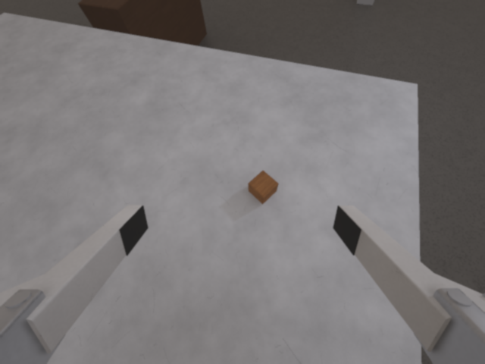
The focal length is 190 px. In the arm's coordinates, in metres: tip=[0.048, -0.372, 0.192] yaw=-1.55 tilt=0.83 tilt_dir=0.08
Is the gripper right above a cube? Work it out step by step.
Cube: at (262, 186)
Where the gripper would land if lowered vertically: (248, 250)
Gap right in the picture ≈ 0.021 m
Gap up in the picture ≈ 0.079 m
Picture right, in the arm's axes = (cos(yaw), sin(yaw)) = (cos(-1.55), sin(-1.55)) = (0.021, -1.000)
Picture up, in the arm's axes = (-sin(yaw), cos(yaw)) = (1.000, 0.021)
Move = gap right × picture right + gap up × picture up = 0.021 × (0.021, -1.000) + 0.079 × (1.000, 0.021) = (0.079, -0.019) m
Target = tip + move = (0.048, -0.372) + (0.079, -0.019) = (0.127, -0.391) m
Distance to move = √(0.079² + (-0.019)²) = 0.081 m
Lined up (within 0.02 m)? 0.081 ≥ 0.02, so no
